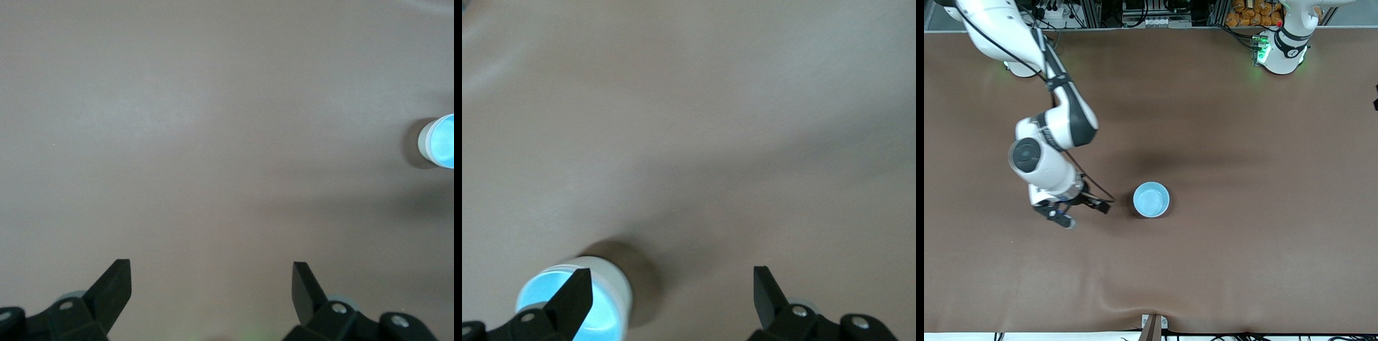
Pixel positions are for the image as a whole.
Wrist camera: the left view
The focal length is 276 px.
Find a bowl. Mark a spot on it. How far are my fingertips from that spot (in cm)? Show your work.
Where the fingertips would meet: at (211, 277), depth ≈ 16.4 cm
Bowl: at (440, 141), depth ≈ 60.2 cm
Ahead = object depth - fingertip depth = 60.2 - 16.4 = 43.8 cm
Right of the fingertips ≈ 47.7 cm
Down from the fingertips ≈ -13.3 cm
Total distance = √(ahead² + right² + down²) = √(43.8² + 47.7² + (-13.3)²) = 66.1 cm
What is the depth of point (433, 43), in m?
0.622
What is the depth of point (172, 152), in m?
0.654
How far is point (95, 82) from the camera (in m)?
0.636
